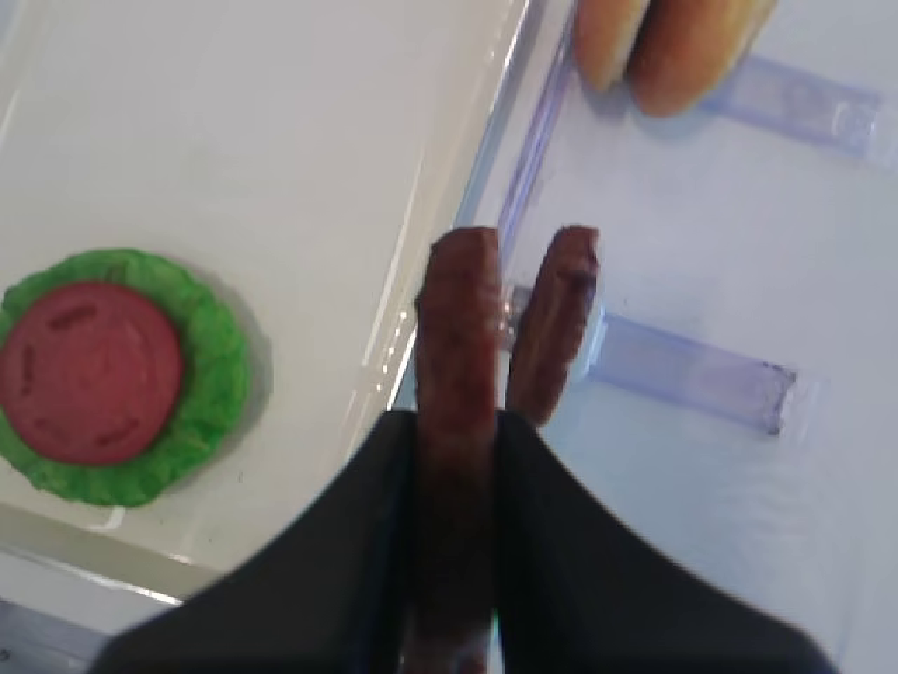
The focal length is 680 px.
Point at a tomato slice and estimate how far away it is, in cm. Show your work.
Pixel: (91, 365)
Opposite edges: (91, 282), (91, 465)
Size in the image = 465 - 282 = 183 px
Actual size ≈ 8.1 cm
Distance from the camera = focal length × actual size / size in the image = 680 × 8.1 / 183 = 30.1 cm
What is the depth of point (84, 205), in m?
0.34
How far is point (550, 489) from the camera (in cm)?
9.0
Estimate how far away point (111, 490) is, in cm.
31.3
